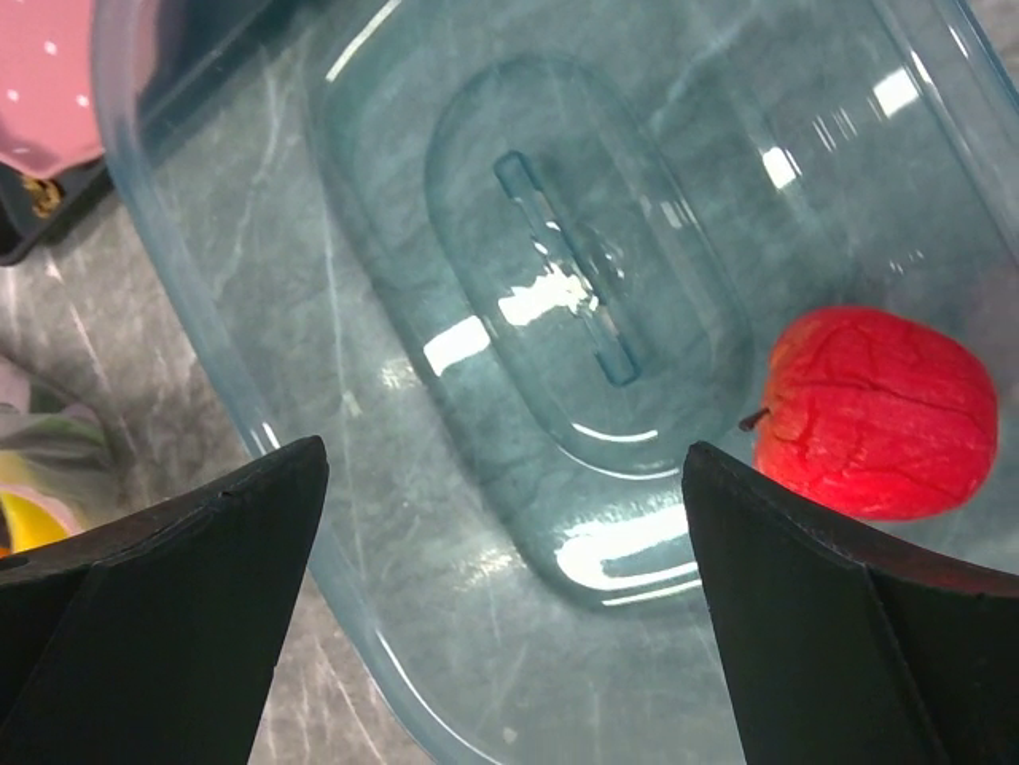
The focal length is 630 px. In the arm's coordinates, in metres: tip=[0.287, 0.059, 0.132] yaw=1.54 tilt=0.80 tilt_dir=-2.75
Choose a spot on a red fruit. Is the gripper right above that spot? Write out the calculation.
Red fruit: at (876, 426)
Where the gripper would land: (627, 380)
Offset right in the image ≈ 0.085 m
Offset up in the image ≈ 0.003 m
Image right, in the arm's axes = (cos(yaw), sin(yaw)) = (cos(1.54), sin(1.54)) = (0.031, 1.000)
Image up, in the arm's axes = (-sin(yaw), cos(yaw)) = (-1.000, 0.031)
Move = offset right · image right + offset up · image up = 0.085 · (0.031, 1.000) + 0.003 · (-1.000, 0.031) = (0.000, 0.085) m
New position = tip + move = (0.287, 0.059) + (0.000, 0.085) = (0.287, 0.144) m
Length of the move = √(0.000² + 0.085²) = 0.085 m
Lined up (within 0.02 m)? 0.085 ≥ 0.02, so no
